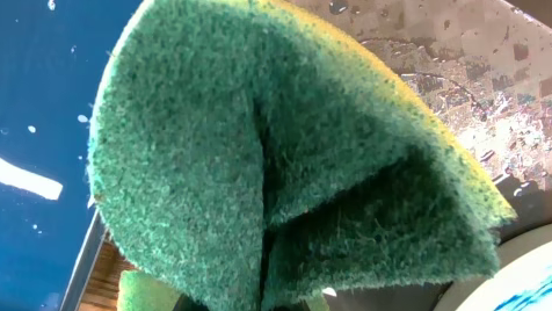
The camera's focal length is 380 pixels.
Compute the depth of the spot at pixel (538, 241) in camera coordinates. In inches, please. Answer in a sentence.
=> From where the picture was taken, the spot at pixel (538, 241) is about 9in away.
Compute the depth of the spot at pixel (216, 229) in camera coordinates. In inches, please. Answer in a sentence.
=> From where the picture was taken, the spot at pixel (216, 229) is about 3in away.
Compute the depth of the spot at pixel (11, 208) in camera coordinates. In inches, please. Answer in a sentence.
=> From where the picture was taken, the spot at pixel (11, 208) is about 7in away.
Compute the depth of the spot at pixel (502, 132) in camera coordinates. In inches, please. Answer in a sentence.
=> From where the picture was taken, the spot at pixel (502, 132) is about 8in away.
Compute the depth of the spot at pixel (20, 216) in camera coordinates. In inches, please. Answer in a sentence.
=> From where the picture was taken, the spot at pixel (20, 216) is about 7in away.
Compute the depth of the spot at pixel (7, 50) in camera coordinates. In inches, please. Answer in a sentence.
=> From where the picture was taken, the spot at pixel (7, 50) is about 6in away.
